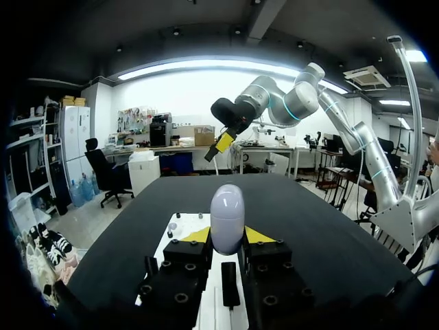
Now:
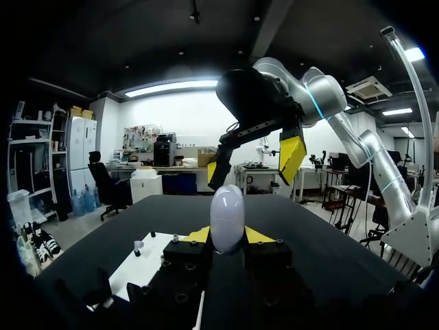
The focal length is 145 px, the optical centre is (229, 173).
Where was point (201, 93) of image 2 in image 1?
[196, 72]
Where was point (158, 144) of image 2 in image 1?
[154, 125]
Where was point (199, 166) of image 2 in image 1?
[195, 145]
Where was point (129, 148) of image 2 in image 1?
[124, 131]
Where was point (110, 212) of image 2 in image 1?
[109, 197]
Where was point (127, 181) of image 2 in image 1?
[125, 164]
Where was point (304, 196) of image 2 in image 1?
[299, 175]
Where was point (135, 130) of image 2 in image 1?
[129, 112]
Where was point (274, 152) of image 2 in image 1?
[270, 131]
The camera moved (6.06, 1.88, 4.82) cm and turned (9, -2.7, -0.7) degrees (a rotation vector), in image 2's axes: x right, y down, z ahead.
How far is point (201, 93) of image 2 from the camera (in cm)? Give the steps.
Same point in image 1: (196, 72)
Lens distortion: too large to triangulate
Depth by eye ≈ 297.6 cm
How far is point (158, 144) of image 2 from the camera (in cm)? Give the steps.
Same point in image 1: (154, 125)
Lens distortion: too large to triangulate
Depth by eye ≈ 249.2 cm
